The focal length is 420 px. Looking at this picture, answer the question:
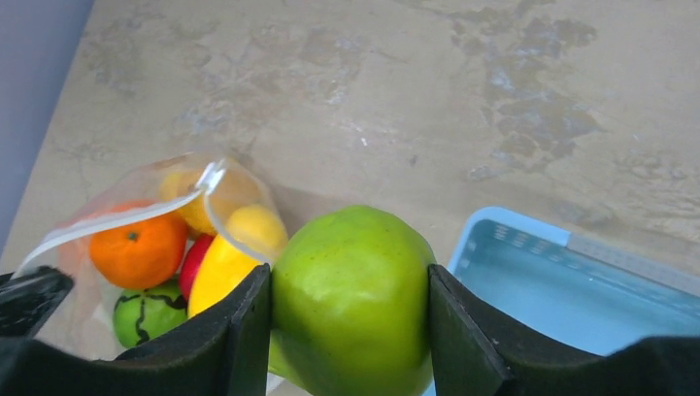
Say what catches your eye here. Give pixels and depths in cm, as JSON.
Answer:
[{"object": "green pear", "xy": [350, 306], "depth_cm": 12.5}, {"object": "green striped fruit", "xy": [143, 310], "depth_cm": 36.4}]

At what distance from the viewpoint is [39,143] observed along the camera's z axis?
1.846ft

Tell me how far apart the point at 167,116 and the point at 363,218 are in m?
0.42

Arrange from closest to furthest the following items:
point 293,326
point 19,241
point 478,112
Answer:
point 293,326 → point 478,112 → point 19,241

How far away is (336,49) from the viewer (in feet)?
1.46

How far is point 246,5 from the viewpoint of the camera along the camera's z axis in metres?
0.49

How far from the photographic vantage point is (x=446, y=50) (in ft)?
1.34

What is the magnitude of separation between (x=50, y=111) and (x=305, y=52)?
37.0 centimetres

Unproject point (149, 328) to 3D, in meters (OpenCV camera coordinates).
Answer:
(-0.173, 0.113, 0.363)

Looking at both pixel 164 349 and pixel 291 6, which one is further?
pixel 291 6

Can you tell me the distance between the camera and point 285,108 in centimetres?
44.9

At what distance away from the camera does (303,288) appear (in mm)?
132

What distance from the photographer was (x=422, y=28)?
419mm

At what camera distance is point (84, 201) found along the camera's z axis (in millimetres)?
511

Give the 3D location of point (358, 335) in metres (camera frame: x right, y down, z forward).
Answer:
(0.003, 0.041, 0.125)

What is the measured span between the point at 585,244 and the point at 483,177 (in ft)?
0.40

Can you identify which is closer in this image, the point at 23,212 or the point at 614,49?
the point at 614,49

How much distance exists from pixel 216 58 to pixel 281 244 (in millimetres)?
278
